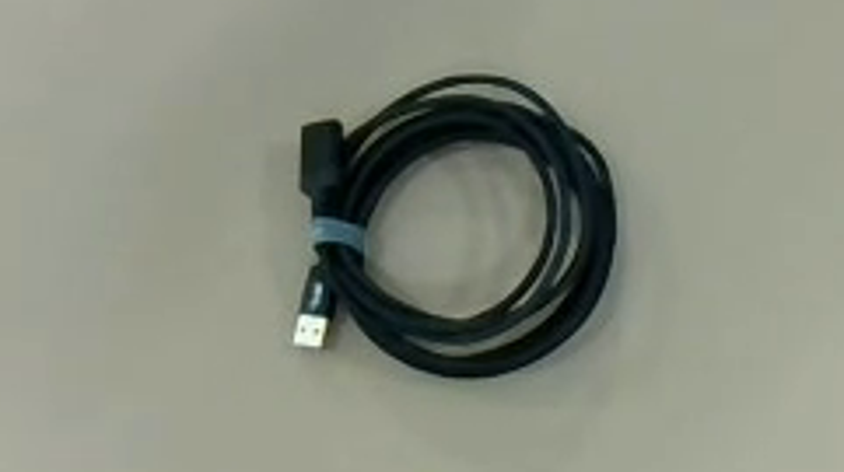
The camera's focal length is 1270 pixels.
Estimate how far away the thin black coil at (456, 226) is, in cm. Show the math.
Actual size ≈ 12.4 cm
Edge pixels: (308, 223), (613, 230)
Size in pixels = √((613 − 308)² + (230 − 223)²) = 305 px
Distance = focal length × actual size ÷ size in pixels = 1270 × 12.4 ÷ 305 = 51.6 cm
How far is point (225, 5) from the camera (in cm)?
55.5
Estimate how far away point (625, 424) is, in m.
0.513
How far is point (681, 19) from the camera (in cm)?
56.9
